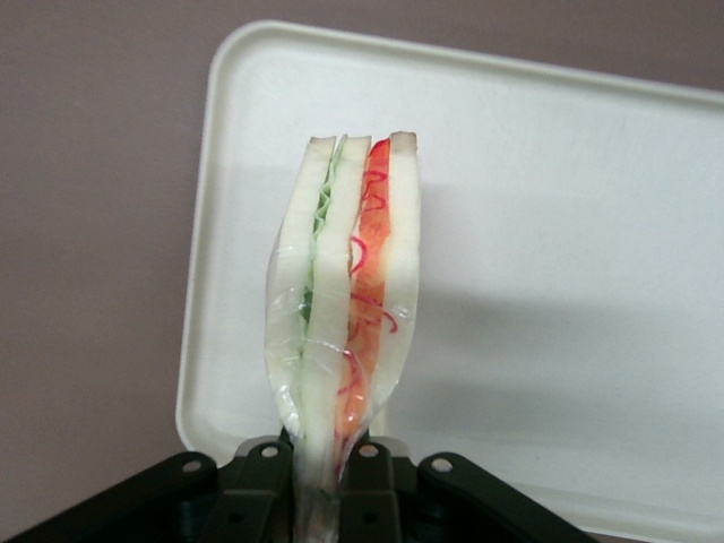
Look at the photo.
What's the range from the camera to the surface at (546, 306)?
about 264 mm
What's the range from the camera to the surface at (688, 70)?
about 241 mm
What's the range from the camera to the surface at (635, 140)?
about 248 mm
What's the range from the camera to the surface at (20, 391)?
about 287 mm
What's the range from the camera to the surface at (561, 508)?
about 283 mm
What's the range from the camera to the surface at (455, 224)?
about 258 mm
